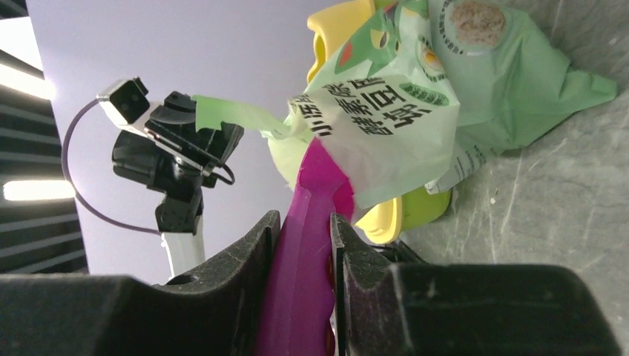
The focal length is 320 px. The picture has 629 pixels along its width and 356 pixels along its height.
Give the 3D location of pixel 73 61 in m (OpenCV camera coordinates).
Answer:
(-0.679, -0.316, 0.873)

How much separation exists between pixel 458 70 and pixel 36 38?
1117mm

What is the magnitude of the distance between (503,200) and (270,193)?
69.2cm

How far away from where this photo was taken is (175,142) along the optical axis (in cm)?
38.5

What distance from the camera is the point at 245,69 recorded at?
2.926 feet

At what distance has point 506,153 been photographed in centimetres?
29.7

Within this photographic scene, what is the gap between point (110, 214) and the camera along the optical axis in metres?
0.946

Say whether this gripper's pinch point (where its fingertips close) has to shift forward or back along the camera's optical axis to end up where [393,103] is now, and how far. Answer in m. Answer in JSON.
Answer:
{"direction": "forward", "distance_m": 0.075}

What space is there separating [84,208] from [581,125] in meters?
1.152

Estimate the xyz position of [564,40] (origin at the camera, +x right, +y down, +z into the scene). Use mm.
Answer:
(170, -94, 221)

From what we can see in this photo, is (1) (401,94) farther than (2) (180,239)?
No

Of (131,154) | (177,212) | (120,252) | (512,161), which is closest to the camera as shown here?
(512,161)

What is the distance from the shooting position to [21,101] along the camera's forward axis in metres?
2.323

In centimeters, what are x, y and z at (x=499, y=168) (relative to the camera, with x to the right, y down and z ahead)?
(17.3, -0.7, 30.9)

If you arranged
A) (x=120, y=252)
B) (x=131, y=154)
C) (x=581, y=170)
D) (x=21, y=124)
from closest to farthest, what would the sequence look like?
1. (x=581, y=170)
2. (x=131, y=154)
3. (x=120, y=252)
4. (x=21, y=124)

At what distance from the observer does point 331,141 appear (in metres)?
0.213

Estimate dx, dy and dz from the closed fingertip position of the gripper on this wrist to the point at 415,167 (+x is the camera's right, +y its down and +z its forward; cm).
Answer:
(6.5, -2.4, 5.3)

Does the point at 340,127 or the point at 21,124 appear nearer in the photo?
the point at 340,127

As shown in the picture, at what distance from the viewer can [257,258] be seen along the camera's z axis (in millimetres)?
97

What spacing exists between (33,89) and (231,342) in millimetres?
3249

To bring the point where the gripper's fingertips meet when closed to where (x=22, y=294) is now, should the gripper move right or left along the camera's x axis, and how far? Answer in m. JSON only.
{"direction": "left", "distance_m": 0.025}

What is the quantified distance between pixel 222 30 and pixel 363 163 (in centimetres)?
83.7

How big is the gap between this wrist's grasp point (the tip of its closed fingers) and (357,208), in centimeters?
5.1

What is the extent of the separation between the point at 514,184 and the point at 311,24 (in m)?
0.326

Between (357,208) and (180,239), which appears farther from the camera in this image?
(180,239)

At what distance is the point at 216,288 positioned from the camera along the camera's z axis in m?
0.061

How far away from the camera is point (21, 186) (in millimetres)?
2260
